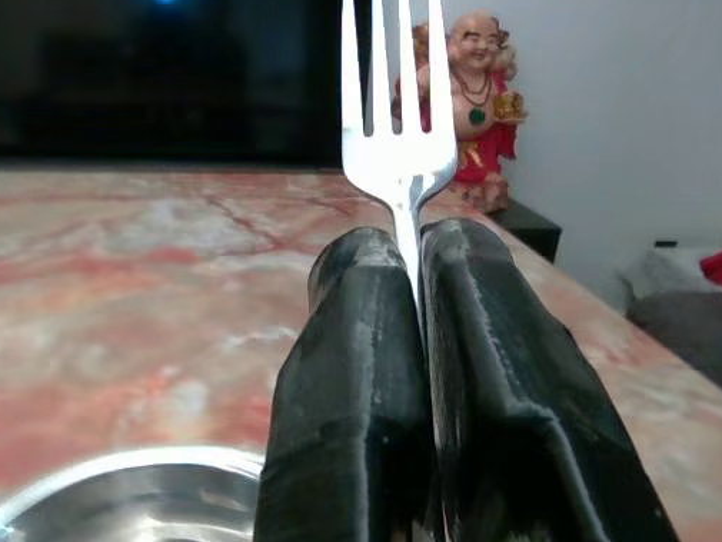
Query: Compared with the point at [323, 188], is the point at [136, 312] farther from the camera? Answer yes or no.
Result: no
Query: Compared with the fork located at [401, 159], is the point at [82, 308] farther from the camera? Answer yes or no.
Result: yes
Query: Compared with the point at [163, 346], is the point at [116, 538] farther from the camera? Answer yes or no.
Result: no
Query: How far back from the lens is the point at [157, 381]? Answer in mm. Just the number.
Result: 388
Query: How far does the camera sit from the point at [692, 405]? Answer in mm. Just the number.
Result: 428
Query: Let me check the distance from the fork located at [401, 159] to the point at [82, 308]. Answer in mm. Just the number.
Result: 435
